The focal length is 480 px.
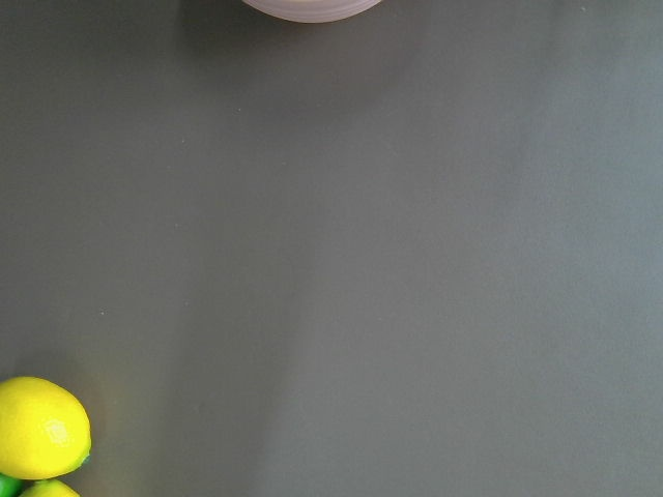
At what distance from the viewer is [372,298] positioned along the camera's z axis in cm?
38.5

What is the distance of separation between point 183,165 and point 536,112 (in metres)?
0.29

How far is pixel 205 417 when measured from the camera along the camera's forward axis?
390 millimetres

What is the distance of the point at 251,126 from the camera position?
0.40 meters

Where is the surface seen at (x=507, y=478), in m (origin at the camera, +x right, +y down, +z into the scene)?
(0.136, 0.181, 0.373)

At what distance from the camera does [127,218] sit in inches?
15.73

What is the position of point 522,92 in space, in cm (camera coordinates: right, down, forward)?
(15.2, -12.4, 38.4)

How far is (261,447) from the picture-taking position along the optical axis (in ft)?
1.27

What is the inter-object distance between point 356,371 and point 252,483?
0.12 m

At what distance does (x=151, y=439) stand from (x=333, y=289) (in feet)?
0.63

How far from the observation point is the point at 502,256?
380 mm

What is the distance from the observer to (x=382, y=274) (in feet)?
1.26

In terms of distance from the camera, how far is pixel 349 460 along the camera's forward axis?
1.250 feet

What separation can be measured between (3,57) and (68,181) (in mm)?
125
